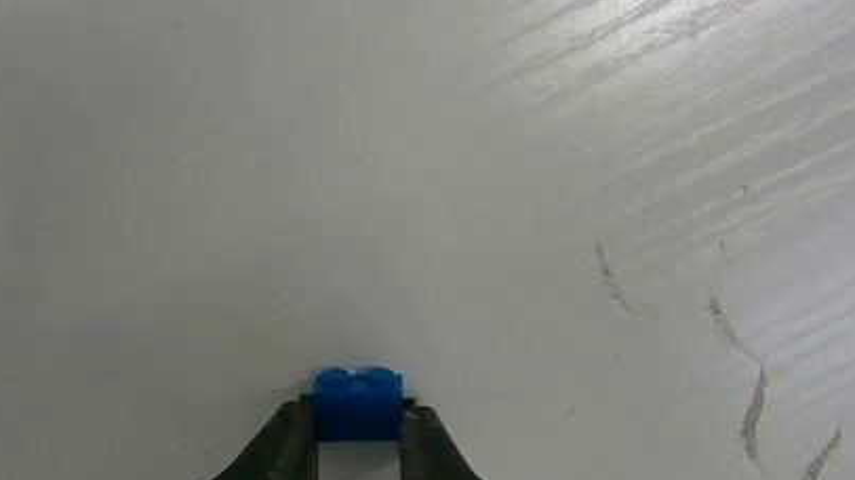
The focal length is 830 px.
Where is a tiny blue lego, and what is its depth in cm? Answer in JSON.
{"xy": [359, 398], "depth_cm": 14.4}
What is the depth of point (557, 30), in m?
0.130
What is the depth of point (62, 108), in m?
0.133
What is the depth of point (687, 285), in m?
0.143
